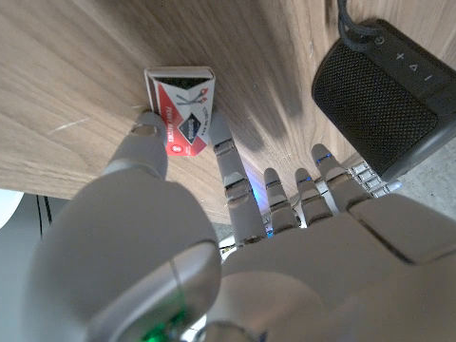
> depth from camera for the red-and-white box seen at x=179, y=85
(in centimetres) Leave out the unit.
10.8
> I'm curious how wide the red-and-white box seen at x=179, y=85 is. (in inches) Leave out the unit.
1.2
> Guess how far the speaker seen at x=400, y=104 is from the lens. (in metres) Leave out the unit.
0.137
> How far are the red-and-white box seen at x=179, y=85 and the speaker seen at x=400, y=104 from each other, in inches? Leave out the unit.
5.4
